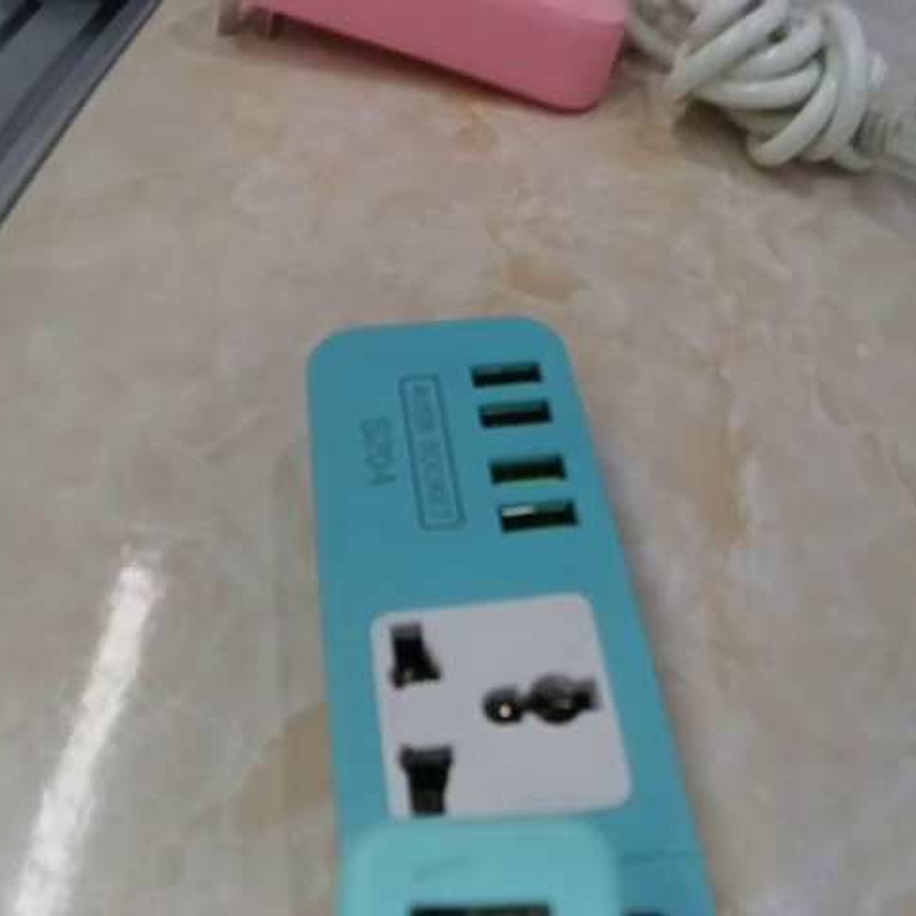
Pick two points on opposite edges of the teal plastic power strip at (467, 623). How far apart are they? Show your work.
Real size ≈ 4.9 cm
Endpoints: (322, 632), (640, 614)
Size in pixels = √((640 − 322)² + (632 − 614)²) = 319 px
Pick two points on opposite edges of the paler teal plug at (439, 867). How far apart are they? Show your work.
Real size ≈ 2.4 cm
Endpoints: (342, 867), (617, 867)
Size in pixels = 617 − 342 = 275 px
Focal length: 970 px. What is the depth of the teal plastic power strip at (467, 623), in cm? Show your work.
Depth = focal length × real size / size in pixels = 970 × 4.9 / 319 = 14.9 cm
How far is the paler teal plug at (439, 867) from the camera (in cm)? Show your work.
Depth = focal length × real size / size in pixels = 970 × 2.4 / 275 = 8.5 cm
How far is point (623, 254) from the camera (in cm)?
25.0
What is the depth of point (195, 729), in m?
0.163
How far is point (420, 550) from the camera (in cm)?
15.3
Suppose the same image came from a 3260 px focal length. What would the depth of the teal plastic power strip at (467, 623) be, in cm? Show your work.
Depth = focal length × real size / size in pixels = 3260 × 4.9 / 319 = 50.1 cm
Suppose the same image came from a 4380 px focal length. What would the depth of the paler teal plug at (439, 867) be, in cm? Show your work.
Depth = focal length × real size / size in pixels = 4380 × 2.4 / 275 = 38.2 cm
